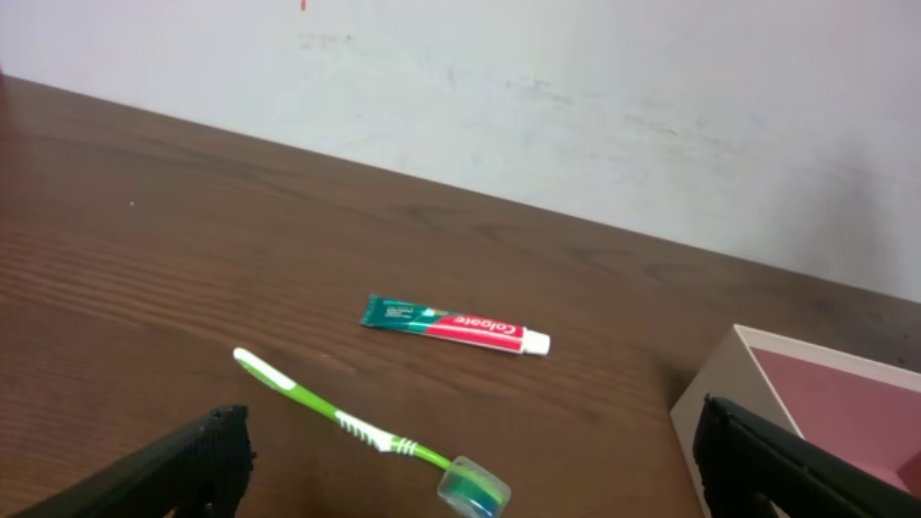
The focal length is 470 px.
In the direction the gripper is pointing, how far off is the toothbrush at (475, 491) in centimetres? Digits only. Answer: 10.0
Is the toothpaste tube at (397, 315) further left than the gripper is? Write 1 for yes and 0 for no. Answer: 1
Teleop check: in the wrist view, should I jog up or down to line up with the toothbrush at (475, 491), and how far in centimetres? Digits only. Use signs: + is down. Answer: +15.1
How far must the arm move sideways so the gripper is aligned with the toothbrush at (475, 491) in centimetres? Digits only. Use signs: + is left. Answer: -0.7
Going 30 centimeters along the direction the fingers point: short of the toothpaste tube still? Write 1 for yes and 0 for no. Answer: 0
